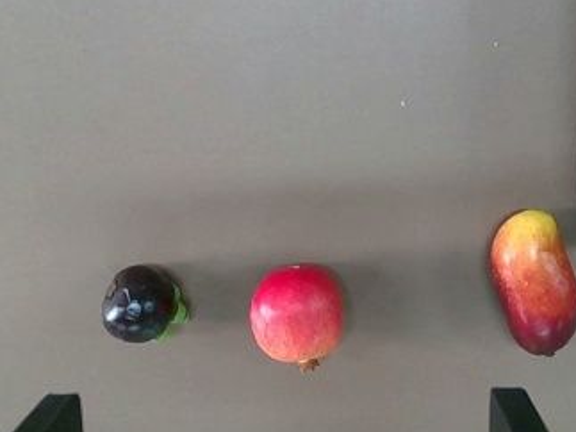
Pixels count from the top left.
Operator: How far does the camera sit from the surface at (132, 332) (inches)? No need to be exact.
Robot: 23 in
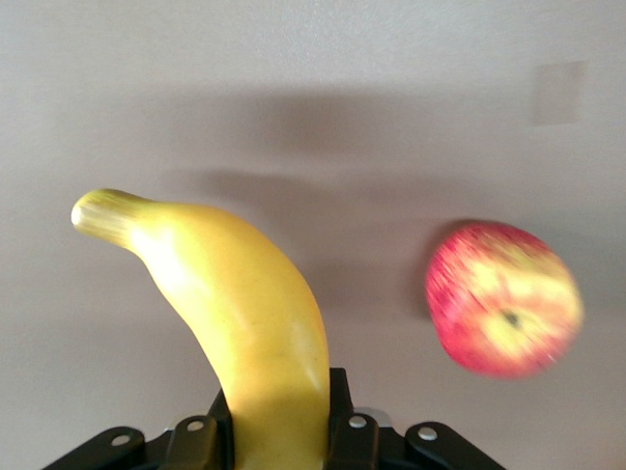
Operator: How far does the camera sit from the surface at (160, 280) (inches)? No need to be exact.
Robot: 5 in
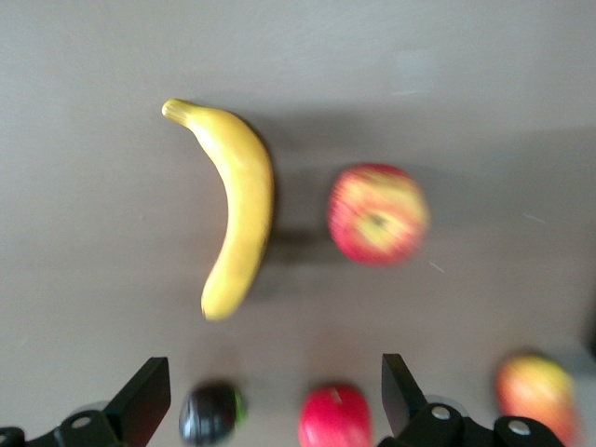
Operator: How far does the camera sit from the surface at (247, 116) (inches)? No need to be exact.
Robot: 11 in
